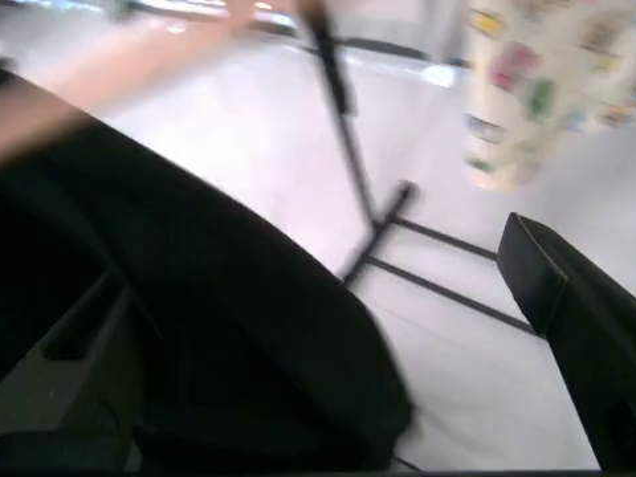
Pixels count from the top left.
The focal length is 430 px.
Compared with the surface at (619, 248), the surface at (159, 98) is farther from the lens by 85 centimetres.
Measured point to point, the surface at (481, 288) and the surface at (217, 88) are 135 centimetres apart.
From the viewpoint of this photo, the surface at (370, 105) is 151 centimetres away.
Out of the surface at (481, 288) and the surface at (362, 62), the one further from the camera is the surface at (362, 62).
